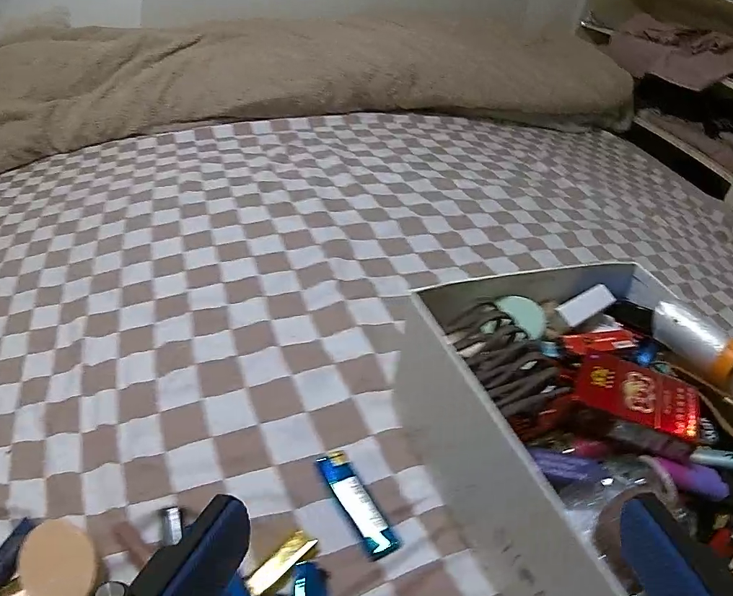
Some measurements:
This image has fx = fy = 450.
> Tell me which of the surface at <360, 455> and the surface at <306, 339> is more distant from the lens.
surface at <306, 339>
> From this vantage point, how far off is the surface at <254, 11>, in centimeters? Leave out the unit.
97.8
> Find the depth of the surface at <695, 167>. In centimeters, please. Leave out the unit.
103.7
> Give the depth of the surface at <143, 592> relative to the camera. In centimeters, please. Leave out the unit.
6.4
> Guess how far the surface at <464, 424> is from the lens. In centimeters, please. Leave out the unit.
24.7
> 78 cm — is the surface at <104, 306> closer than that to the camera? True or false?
true
